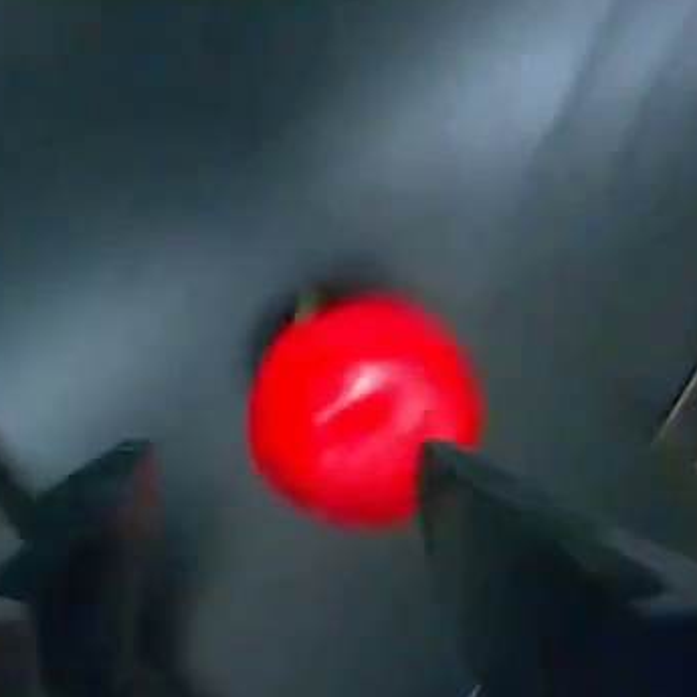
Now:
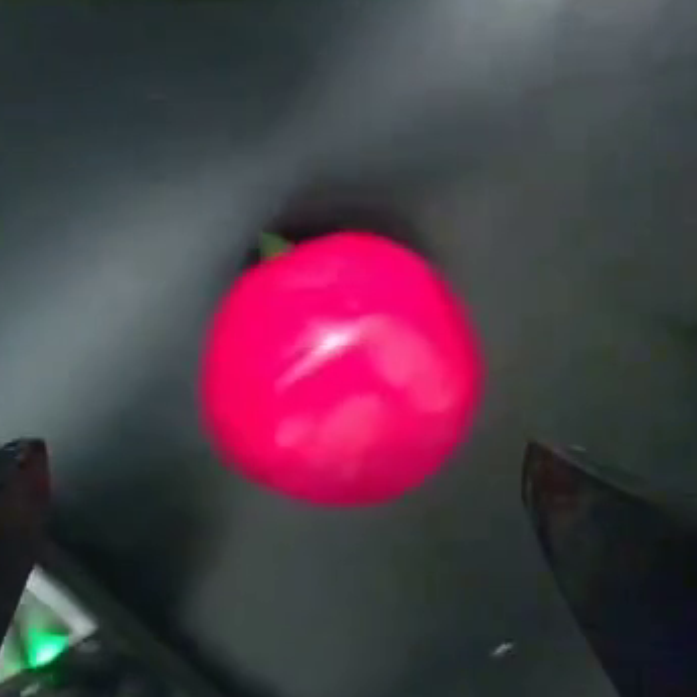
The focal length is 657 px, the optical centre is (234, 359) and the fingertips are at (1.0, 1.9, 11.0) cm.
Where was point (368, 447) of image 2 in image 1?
[390, 475]
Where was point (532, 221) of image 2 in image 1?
[518, 299]
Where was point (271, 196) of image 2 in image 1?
[300, 263]
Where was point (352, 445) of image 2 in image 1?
[377, 472]
